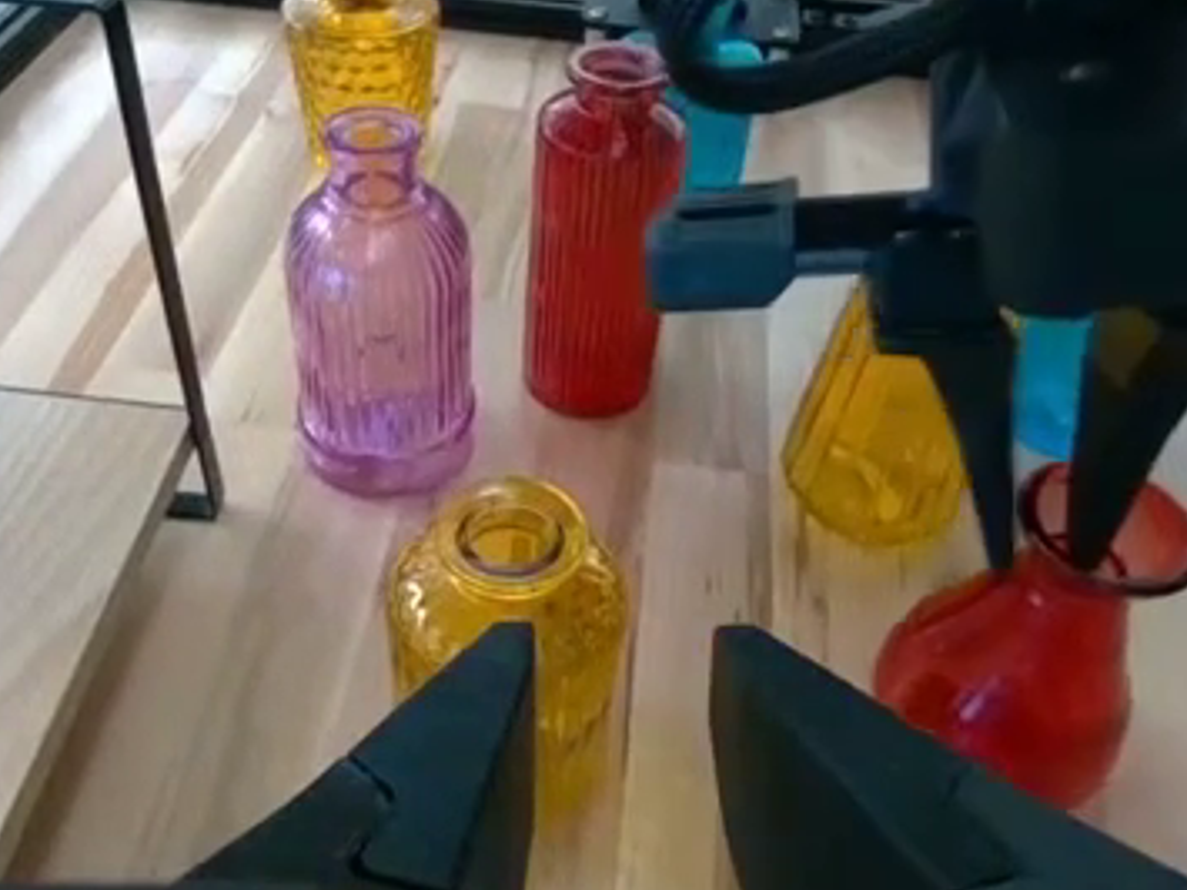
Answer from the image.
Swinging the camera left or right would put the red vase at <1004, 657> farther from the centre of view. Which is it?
Left.

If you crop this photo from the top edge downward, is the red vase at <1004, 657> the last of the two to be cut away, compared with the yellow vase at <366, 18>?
Yes.

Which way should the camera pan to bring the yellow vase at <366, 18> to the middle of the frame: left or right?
Left.

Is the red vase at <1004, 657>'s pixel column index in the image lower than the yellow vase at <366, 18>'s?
No.

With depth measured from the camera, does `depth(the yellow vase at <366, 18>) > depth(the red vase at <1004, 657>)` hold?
Yes.

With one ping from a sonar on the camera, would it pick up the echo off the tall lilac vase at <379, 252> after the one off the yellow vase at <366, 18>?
No.

